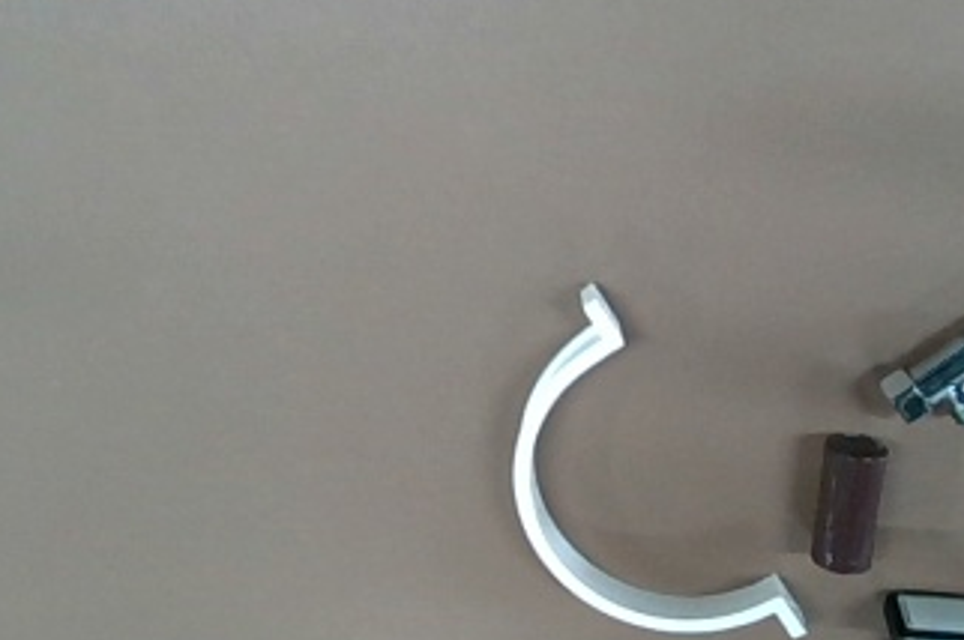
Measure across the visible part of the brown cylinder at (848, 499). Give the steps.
Actual size ≈ 6.7 cm
Edges: (838, 573), (858, 434)
Apparent size = √((858 - 838)² + (573 - 434)²) = 140 px
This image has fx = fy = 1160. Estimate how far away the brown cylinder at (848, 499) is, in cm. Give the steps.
Depth = focal length · actual size / apparent size = 1160 · 6.7 / 140 = 55.5 cm
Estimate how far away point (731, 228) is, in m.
0.53
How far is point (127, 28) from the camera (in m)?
0.52
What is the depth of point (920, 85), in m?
0.51
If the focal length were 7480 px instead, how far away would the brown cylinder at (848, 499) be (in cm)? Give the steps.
Depth = focal length · actual size / apparent size = 7480 · 6.7 / 140 = 358.0 cm
